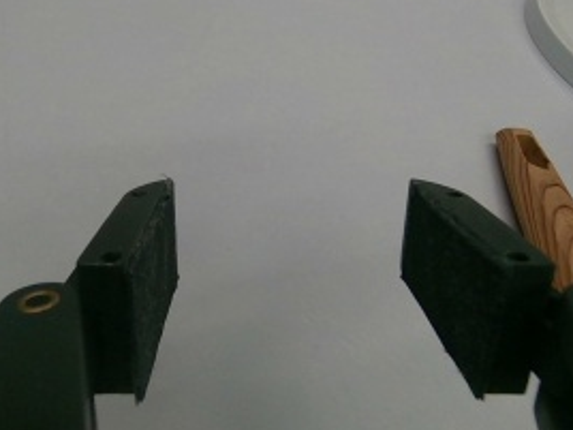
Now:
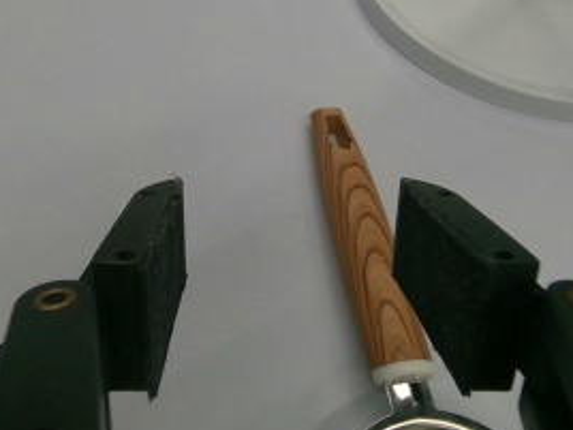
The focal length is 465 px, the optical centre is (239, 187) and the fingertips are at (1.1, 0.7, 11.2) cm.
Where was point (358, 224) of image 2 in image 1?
[569, 245]
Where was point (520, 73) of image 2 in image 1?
out of view
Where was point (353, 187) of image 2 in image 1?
[559, 207]
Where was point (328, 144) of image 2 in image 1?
[523, 162]
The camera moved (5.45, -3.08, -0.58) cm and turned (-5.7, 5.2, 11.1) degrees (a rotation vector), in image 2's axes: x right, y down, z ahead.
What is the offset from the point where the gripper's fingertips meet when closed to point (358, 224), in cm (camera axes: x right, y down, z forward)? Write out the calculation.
Match in image 1: (569, 245)
Lens distortion: small
Corrected for the turn = (569, 245) rotated by (5.7, -5.2, -11.1) degrees = (509, 140)
Parallax in x = 509 − 358 = 151 px
Pixels from centre = 509 − 239 = 270 px
Depth = (focal length × move right − pixels from centre × move ahead) ÷ parallax = (465 × 5.45 − 270 × (-0.58)) ÷ 151 = (2534.25 − (-156.6)) ÷ 151 = 2690.85 ÷ 151 = 17.8 cm
Right of the camera = (x − centre x) × depth ÷ focal length = (358 − 239) × 17.8 ÷ 465 = 4.6 cm
Down from the camera = (y − centre y) × depth ÷ focal length = (224 − 187) × 17.8 ÷ 465 = 1.4 cm
From the fingertips = (right, down, depth) − fingertips = (4.6, 1.4, 17.8) − (1.1, 0.7, 11.2) = (3.5, 0.7, 6.6) cm
Is that point where the fingertips would close? no
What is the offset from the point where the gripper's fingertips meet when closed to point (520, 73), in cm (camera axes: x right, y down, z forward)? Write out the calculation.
Match in image 1: out of view, so can't triangulate
Depth by eye ≈ 24.2 cm
Right of the camera ≈ 14.8 cm
Down from the camera ≈ -6.0 cm
From the fingertips = (right, down, depth) − fingertips = (14.8, -6.0, 24.2) − (1.1, 0.7, 11.2) = (13.7, -6.7, 13.0) cm
Is that point where the fingertips would close? no
